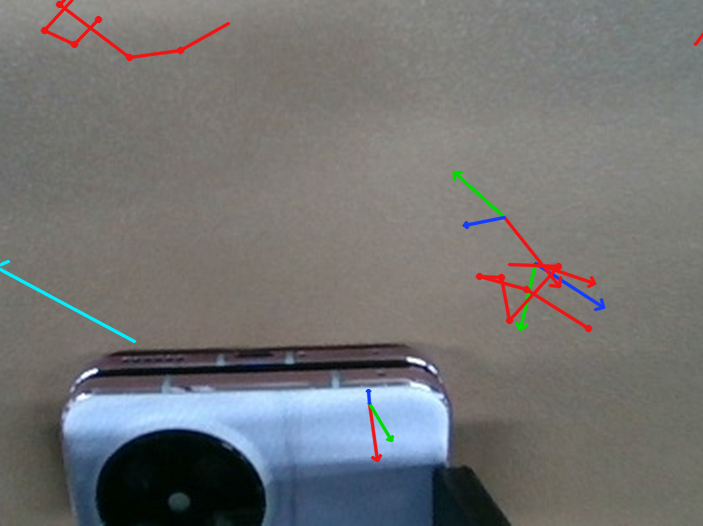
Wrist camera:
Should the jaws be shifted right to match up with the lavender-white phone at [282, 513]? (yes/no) yes
